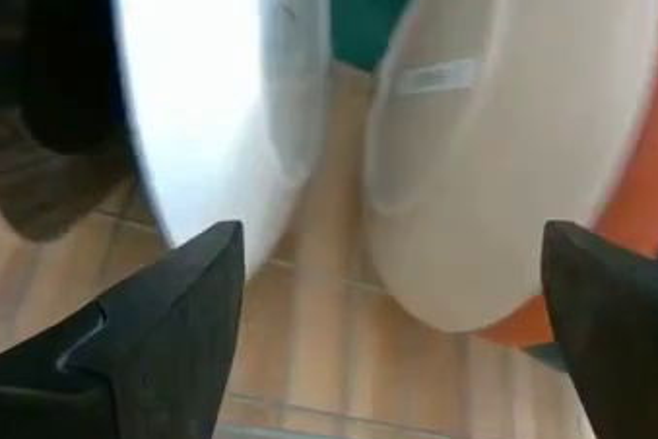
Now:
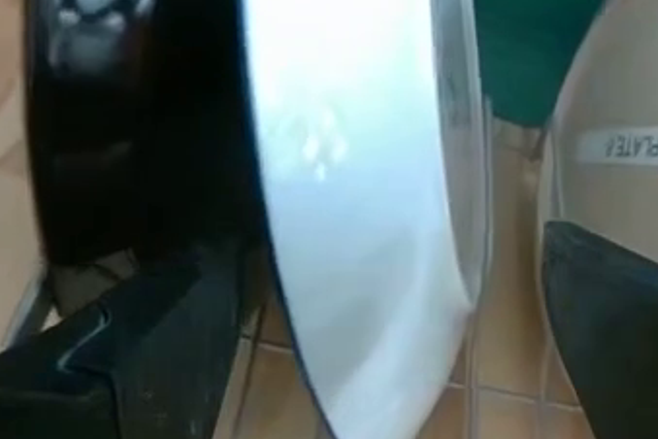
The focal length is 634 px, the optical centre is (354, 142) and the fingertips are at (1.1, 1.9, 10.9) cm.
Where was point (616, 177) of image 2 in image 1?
[417, 101]
